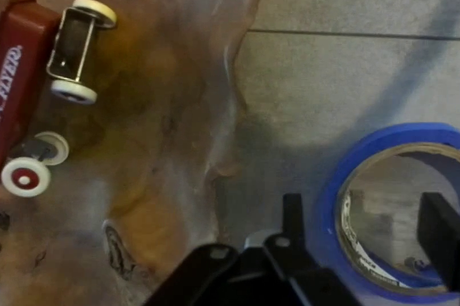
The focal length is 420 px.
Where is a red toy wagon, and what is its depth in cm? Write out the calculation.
Location: (38, 43)
Edge pixels: (9, 191), (38, 3)
Apparent span = √((38 - 9)² + (191 - 3)²) = 190 px
True span ≈ 9.2 cm
Depth = focal length · true span / apparent span = 420 · 9.2 / 190 = 20.3 cm
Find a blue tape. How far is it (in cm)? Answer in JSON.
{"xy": [413, 133], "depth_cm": 21.2}
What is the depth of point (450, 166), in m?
0.221
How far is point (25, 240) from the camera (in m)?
0.257
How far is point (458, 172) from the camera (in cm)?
22.1
